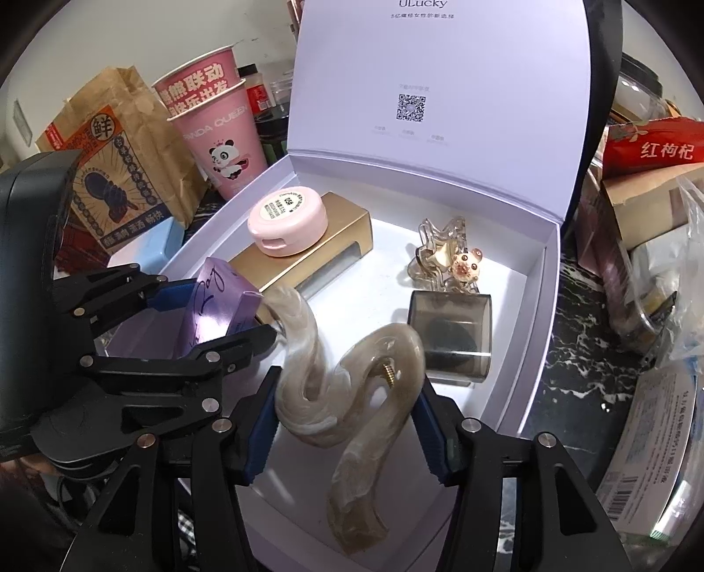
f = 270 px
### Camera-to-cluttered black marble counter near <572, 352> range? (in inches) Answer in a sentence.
The scene depth at the cluttered black marble counter near <572, 352> is 5.3 in.

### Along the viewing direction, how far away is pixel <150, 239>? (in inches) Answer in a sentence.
Pixel <150, 239> has a depth from the camera of 9.4 in.

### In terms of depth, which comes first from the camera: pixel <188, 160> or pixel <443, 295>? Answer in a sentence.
In this photo, of pixel <188, 160> and pixel <443, 295>, the one closer to the camera is pixel <443, 295>.

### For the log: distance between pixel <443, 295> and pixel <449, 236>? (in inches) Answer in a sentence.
The straight-line distance between pixel <443, 295> and pixel <449, 236> is 1.9 in.

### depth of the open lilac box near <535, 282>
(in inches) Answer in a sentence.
The distance between the lens and the open lilac box near <535, 282> is 5.5 in.

